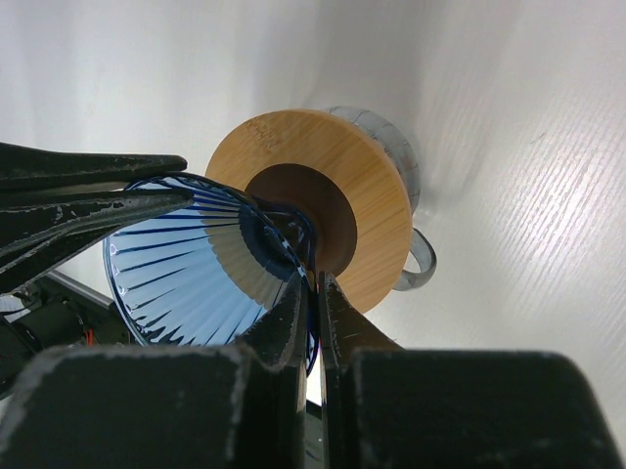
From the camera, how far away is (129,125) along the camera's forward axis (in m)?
0.359

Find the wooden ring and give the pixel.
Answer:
(333, 186)

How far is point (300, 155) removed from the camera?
190 mm

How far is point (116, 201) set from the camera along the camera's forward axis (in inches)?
4.63

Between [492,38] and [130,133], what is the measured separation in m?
0.314

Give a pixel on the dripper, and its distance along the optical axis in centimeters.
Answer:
(181, 269), 18.2 centimeters

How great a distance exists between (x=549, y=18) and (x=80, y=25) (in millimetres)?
371

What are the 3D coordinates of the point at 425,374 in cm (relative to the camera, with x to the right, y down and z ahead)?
(0.9, 1.1, 3.2)

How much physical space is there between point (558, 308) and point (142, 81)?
383 mm

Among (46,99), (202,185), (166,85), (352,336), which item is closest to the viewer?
(352,336)

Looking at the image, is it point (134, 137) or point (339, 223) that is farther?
point (134, 137)

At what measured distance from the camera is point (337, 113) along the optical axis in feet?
0.913

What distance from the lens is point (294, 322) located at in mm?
93

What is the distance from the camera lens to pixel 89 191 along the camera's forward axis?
0.373 feet

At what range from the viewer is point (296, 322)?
9.3 cm

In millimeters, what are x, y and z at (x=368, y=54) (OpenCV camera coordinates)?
(34, -123, 257)

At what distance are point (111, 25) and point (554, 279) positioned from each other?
40.7cm

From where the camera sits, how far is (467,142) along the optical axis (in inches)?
9.96

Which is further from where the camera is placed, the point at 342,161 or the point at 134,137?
the point at 134,137
